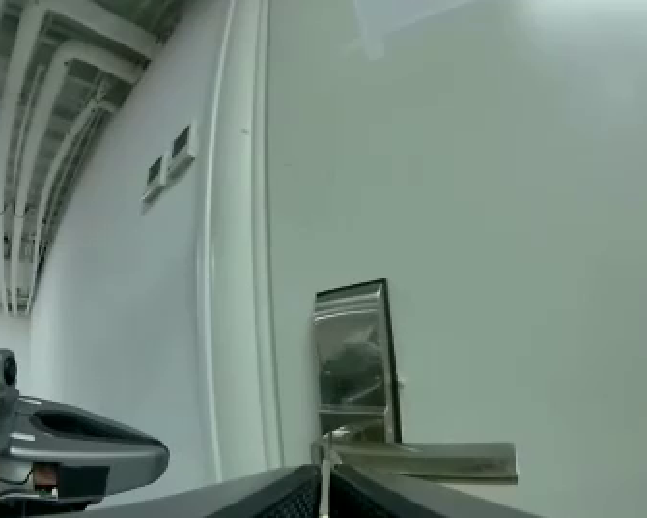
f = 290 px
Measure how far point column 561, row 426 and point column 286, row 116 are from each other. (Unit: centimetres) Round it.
around 40 centimetres
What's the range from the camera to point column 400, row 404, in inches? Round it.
around 8 inches
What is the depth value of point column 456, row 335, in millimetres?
around 186 millimetres
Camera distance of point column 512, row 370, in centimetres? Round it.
around 16 centimetres
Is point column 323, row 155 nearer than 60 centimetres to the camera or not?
yes
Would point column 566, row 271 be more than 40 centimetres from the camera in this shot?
no
